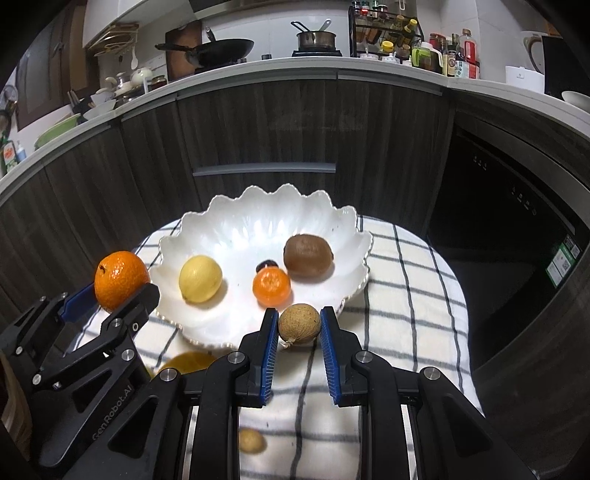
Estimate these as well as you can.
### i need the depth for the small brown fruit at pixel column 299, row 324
10.6 centimetres

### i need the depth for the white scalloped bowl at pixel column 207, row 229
35.0 centimetres

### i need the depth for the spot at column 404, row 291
28.7 centimetres

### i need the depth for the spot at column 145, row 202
98.1 centimetres

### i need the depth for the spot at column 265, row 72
55.5 centimetres

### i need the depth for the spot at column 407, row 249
34.6 centimetres

